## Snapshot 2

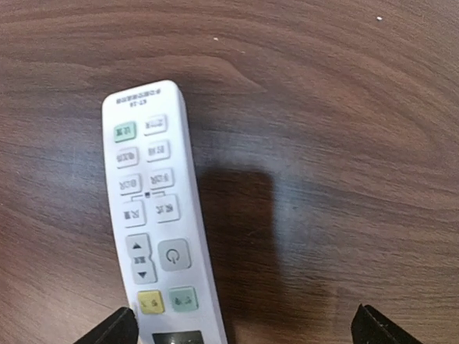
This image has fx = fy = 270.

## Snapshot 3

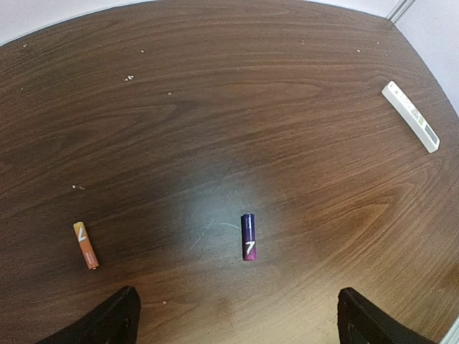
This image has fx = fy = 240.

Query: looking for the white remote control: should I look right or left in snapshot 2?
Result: Left.
